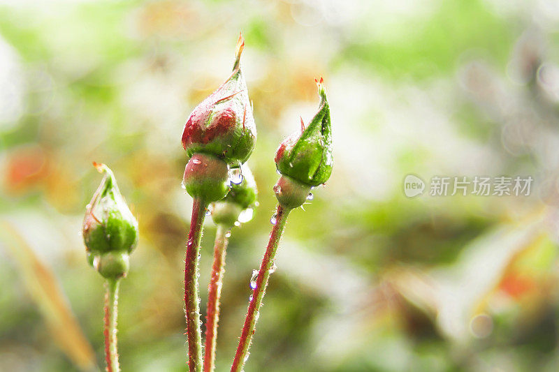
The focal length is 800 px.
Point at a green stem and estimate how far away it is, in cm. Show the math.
Position in the image: (194, 285)
Endpoints: (193, 370), (195, 197)
Span in pixels = sqrt((195 - 193)^2 + (370 - 197)^2) = 173 px
Real span: about 3.3 cm
Depth = focal length * real span / span in pixels = 800 * 3.3 / 173 = 15.3 cm
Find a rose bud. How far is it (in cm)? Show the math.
Position in the image: (221, 128)
Endpoints: (205, 199), (244, 40)
Span in pixels = sqrt((244 - 205)^2 + (199 - 40)^2) = 164 px
Real span: about 3.1 cm
Depth = focal length * real span / span in pixels = 800 * 3.1 / 164 = 15.1 cm
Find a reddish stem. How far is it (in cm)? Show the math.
Position in the image: (259, 289)
Endpoints: (235, 370), (283, 209)
Span in pixels = sqrt((283 - 235)^2 + (370 - 209)^2) = 168 px
Real span: about 3.3 cm
Depth = focal length * real span / span in pixels = 800 * 3.3 / 168 = 15.7 cm
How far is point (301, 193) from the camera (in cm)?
15.8
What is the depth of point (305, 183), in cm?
15.8
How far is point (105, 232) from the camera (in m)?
0.17
